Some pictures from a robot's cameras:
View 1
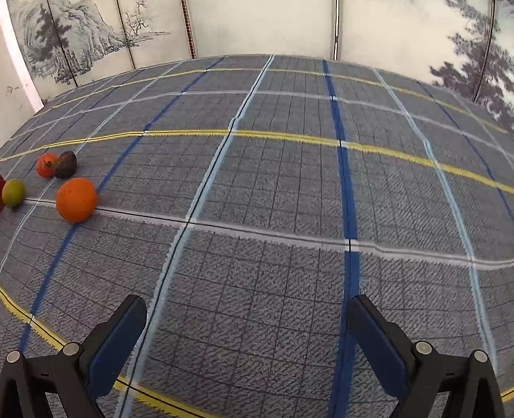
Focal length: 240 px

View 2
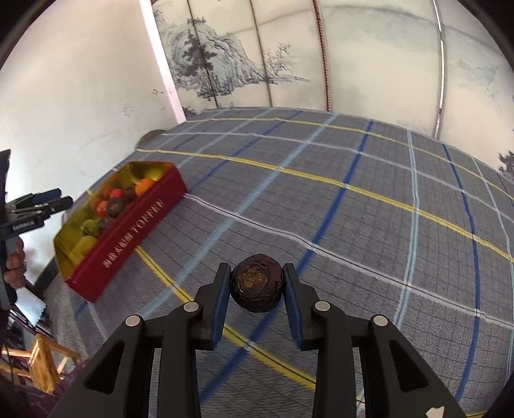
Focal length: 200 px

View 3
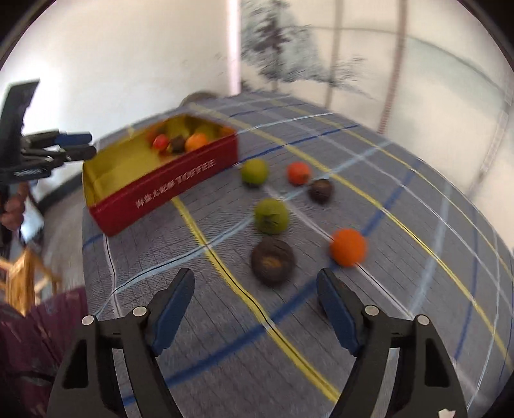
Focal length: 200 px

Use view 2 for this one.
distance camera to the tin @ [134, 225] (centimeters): 22.6
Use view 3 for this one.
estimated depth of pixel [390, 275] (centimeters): 17.2
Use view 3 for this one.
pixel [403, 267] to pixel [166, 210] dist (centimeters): 29.2
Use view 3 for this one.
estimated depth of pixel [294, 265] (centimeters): 18.4
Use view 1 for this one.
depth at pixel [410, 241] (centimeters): 13.8
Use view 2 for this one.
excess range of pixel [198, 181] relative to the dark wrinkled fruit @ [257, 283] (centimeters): 20.9
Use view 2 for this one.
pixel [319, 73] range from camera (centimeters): 66.3
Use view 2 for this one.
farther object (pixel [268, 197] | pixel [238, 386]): pixel [268, 197]
